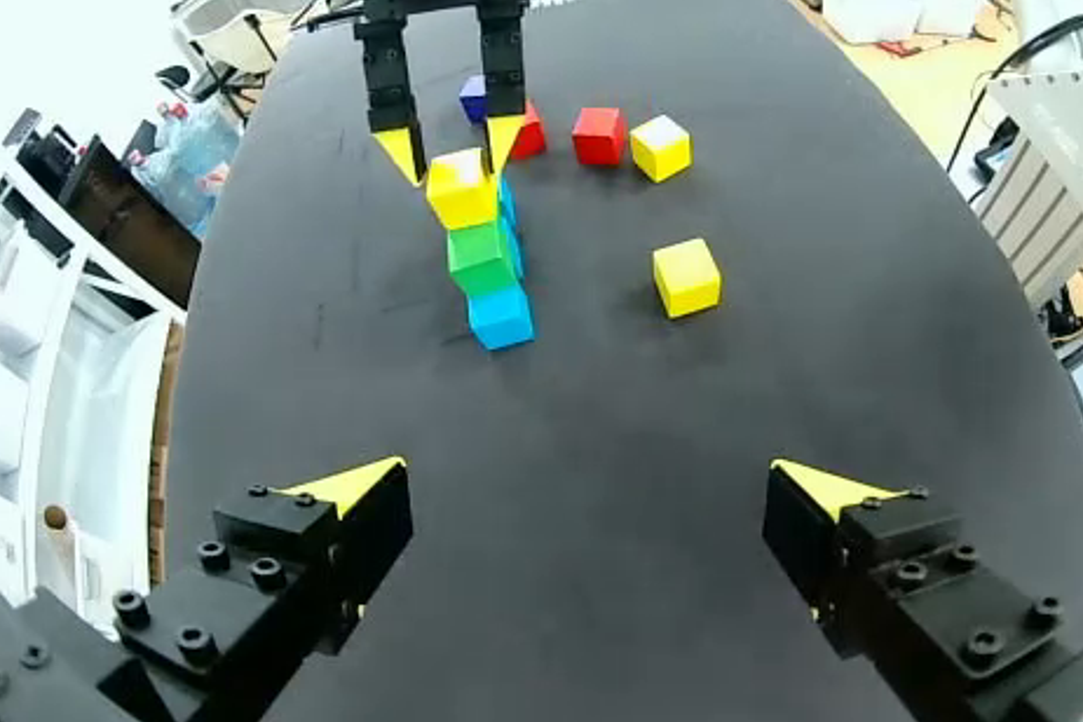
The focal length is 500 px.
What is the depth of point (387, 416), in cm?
28.5
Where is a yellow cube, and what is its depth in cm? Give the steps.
Position in the image: (685, 270)
Edge pixels: (676, 245), (698, 310)
Size in the image = √((698 − 676)² + (310 − 245)²) = 69 px
True size ≈ 3.8 cm
Depth = focal length × true size / size in the image = 500 × 3.8 / 69 = 27.5 cm
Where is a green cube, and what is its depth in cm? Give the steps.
Position in the image: (481, 263)
Edge pixels: (472, 228), (489, 291)
Size in the image = √((489 − 472)² + (291 − 228)²) = 65 px
True size ≈ 3.6 cm
Depth = focal length × true size / size in the image = 500 × 3.6 / 65 = 27.7 cm
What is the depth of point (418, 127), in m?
0.245
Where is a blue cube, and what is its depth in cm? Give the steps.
Position in the image: (502, 312)
Edge pixels: (473, 327), (529, 311)
Size in the image = √((529 − 473)² + (327 − 311)²) = 58 px
True size ≈ 3.3 cm
Depth = focal length × true size / size in the image = 500 × 3.3 / 58 = 28.4 cm
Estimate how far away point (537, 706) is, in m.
0.185
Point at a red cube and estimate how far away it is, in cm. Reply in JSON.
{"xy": [601, 125], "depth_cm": 34.1}
